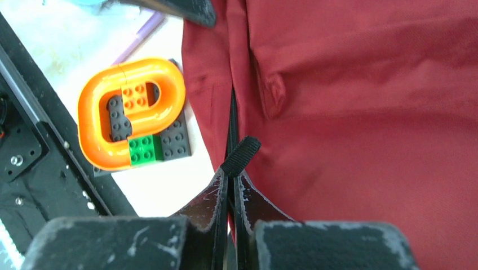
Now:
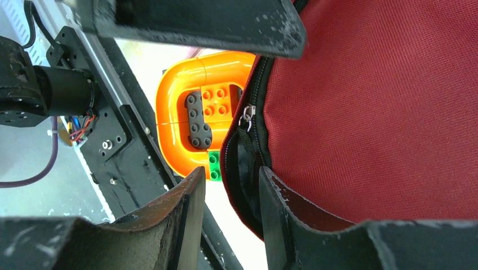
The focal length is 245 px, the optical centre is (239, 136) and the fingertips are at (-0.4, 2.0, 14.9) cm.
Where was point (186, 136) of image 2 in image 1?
[107, 134]
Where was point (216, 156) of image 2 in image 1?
[136, 141]
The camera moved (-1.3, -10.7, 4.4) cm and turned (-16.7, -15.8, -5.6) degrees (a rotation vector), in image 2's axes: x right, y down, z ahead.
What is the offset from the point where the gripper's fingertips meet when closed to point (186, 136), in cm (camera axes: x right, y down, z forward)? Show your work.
Match in image 1: (107, 134)
Lens distortion: small
With the camera's turn undone = (107, 134) rotated by (16.7, 15.8, 5.6) degrees = (185, 55)
Parallax in y = 55 - 136 = -81 px
Pixels from centre = 55 - 136 = -81 px
Depth = (focal length * move down - pixels from centre * move ahead) / parallax = (245 * (-10.7) - (-81) * 4.4) / (-81) = (-2621.5 - (-356.4)) / (-81) = -2265.1 / (-81) = 28.0 cm
Right of the camera = (x - centre x) * depth / focal length = (186 - 239) * 28.0 / 245 = -6.1 cm
Down from the camera = (y - centre y) * depth / focal length = (136 - 136) * 28.0 / 245 = 0.0 cm
Offset = (right, down, depth) - fingertips = (-6.1, 0.0, 28.0) - (-0.4, 2.0, 14.9) = (-5.7, -2.0, 13.1) cm
Would closing now pinch that exact spot? no
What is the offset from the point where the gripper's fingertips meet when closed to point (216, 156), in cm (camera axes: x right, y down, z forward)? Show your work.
Match in image 1: (136, 141)
Lens distortion: small
With the camera's turn undone = (136, 141) rotated by (16.7, 15.8, 5.6) degrees = (210, 63)
Parallax in y = 63 - 156 = -93 px
Pixels from centre = 63 - 136 = -73 px
Depth = (focal length * move down - pixels from centre * move ahead) / parallax = (245 * (-10.7) - (-73) * 4.4) / (-93) = (-2621.5 - (-321.2)) / (-93) = -2300.3 / (-93) = 24.7 cm
Right of the camera = (x - centre x) * depth / focal length = (216 - 239) * 24.7 / 245 = -2.3 cm
Down from the camera = (y - centre y) * depth / focal length = (156 - 136) * 24.7 / 245 = 2.0 cm
Offset = (right, down, depth) - fingertips = (-2.3, 2.0, 24.7) - (-0.4, 2.0, 14.9) = (-1.9, 0.0, 9.8) cm
Would closing now pinch that exact spot? no
